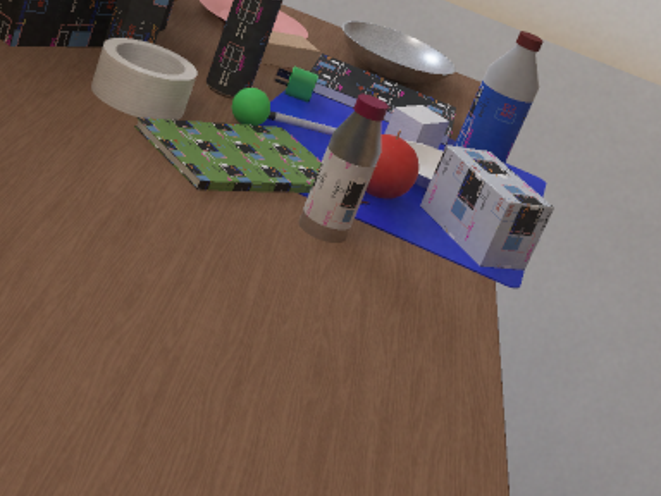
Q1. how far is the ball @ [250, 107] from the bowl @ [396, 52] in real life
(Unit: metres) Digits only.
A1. 0.54

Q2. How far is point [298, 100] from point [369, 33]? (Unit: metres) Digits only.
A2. 0.36

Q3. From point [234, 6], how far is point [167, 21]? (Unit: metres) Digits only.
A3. 0.19

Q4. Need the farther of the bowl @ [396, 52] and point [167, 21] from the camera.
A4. bowl @ [396, 52]

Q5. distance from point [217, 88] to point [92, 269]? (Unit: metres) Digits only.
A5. 0.50

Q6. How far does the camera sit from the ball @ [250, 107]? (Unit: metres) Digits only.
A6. 1.35

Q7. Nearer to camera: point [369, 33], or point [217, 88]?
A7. point [217, 88]

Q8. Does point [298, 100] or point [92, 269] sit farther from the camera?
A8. point [298, 100]

